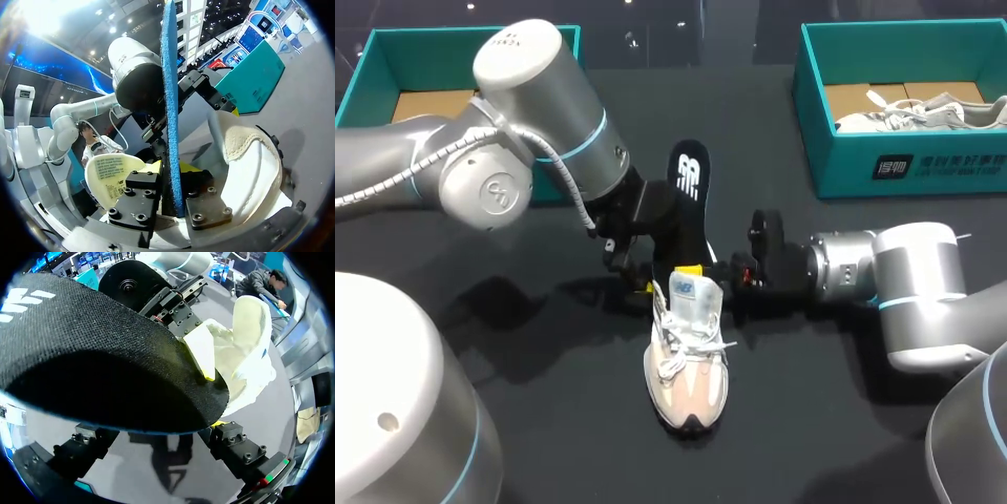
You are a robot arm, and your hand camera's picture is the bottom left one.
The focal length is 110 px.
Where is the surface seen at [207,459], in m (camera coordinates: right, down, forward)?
(0.073, 0.138, 0.137)

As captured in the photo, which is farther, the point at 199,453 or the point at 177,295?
the point at 199,453

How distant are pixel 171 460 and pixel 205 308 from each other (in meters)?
0.374

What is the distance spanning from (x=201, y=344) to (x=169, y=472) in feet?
0.619

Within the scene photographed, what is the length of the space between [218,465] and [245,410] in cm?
11.4

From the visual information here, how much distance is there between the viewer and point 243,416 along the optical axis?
160mm

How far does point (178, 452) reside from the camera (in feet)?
0.478

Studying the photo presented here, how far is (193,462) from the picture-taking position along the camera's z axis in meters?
0.138

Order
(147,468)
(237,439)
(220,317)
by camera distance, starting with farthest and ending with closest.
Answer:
(220,317), (147,468), (237,439)

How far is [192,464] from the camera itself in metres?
0.137

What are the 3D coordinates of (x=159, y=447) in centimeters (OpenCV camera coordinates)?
(-0.7, 10.9, 14.9)

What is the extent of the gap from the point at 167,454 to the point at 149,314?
0.653ft

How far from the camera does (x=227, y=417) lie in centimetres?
16.2

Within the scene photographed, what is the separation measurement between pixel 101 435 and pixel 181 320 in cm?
11.8

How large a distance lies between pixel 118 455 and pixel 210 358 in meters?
0.194

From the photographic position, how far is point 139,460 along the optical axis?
0.140 meters

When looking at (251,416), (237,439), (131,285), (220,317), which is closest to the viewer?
(237,439)

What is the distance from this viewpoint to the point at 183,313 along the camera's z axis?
93 mm

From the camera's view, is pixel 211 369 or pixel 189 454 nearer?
pixel 211 369

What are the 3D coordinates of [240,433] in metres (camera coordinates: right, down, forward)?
(0.061, 0.044, 0.064)

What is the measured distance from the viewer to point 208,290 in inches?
12.27

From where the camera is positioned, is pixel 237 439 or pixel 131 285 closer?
pixel 237 439

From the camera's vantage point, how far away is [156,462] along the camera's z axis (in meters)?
0.140
